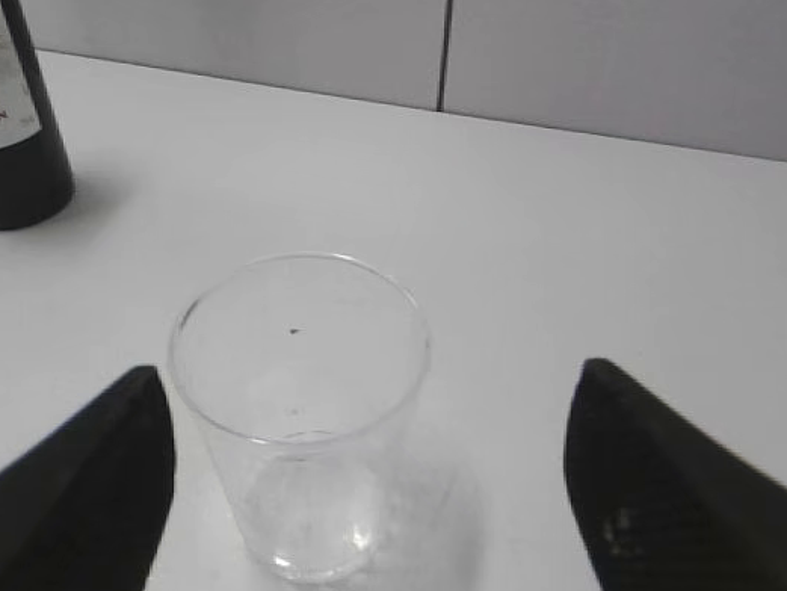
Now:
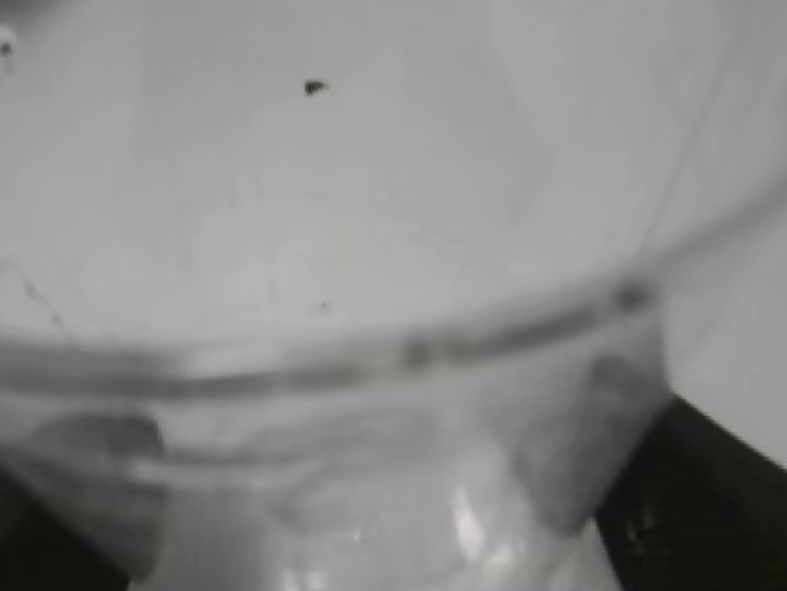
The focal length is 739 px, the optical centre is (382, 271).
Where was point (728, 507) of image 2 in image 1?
on the gripper
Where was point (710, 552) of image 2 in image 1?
on the gripper
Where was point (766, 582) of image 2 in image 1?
on the gripper
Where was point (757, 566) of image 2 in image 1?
on the gripper
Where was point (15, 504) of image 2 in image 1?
on the gripper
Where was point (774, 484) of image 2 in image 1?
on the gripper
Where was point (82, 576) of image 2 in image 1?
on the gripper
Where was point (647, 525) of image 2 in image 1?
on the gripper
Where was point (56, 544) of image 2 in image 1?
on the gripper
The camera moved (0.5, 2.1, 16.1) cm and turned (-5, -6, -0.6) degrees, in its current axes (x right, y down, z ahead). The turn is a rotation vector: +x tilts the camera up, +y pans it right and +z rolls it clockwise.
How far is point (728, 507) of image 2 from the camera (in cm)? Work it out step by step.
In image 1: it moves with the camera, so can't triangulate
Depth by eye ~ 8.0 cm
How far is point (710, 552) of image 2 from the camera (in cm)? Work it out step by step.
In image 1: it moves with the camera, so can't triangulate
Depth by eye ~ 8.3 cm
